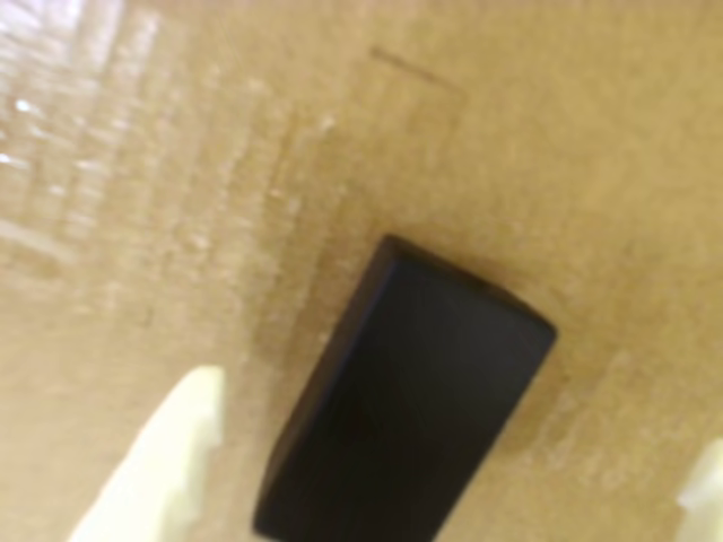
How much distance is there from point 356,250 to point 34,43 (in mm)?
47

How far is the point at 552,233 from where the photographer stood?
127mm

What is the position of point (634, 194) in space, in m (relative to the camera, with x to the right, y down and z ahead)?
(0.035, -0.008, 0.127)

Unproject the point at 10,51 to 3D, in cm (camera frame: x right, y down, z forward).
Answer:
(-4.3, -2.5, 11.6)

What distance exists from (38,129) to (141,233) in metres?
0.018

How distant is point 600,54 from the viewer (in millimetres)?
122

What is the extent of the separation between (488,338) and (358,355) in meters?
0.016

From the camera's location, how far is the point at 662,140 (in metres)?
0.125

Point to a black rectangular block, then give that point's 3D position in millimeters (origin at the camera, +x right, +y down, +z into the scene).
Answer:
(412,405), at (6, 18, 116)

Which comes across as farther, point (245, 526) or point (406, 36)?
point (245, 526)

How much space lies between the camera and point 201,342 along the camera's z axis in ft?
0.422

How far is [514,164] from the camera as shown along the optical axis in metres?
0.125

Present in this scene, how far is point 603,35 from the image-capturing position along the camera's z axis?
121mm

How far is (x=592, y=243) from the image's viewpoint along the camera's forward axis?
0.128 meters

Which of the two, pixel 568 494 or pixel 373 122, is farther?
pixel 568 494

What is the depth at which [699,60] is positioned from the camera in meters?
0.123

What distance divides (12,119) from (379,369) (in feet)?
0.179
